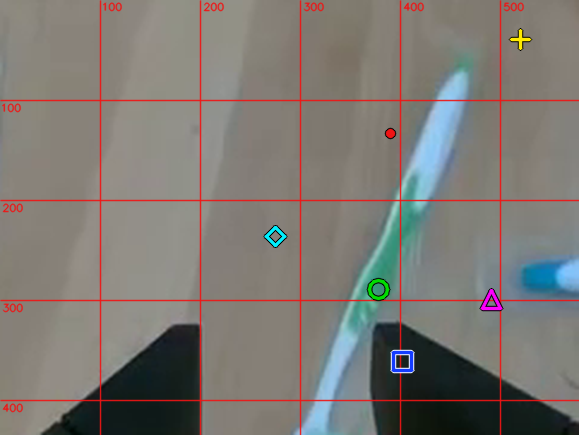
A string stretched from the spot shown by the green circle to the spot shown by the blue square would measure 18.1 cm.
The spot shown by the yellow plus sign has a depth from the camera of 31.7 cm.
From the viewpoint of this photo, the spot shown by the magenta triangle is 27.3 cm away.
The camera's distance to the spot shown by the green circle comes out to 27.4 cm.
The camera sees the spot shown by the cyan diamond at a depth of 28.4 cm.
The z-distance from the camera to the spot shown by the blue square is 9.4 cm.
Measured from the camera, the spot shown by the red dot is 30.1 cm away.
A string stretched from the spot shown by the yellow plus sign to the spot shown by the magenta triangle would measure 11.0 cm.
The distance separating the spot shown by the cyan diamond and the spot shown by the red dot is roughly 6.0 cm.
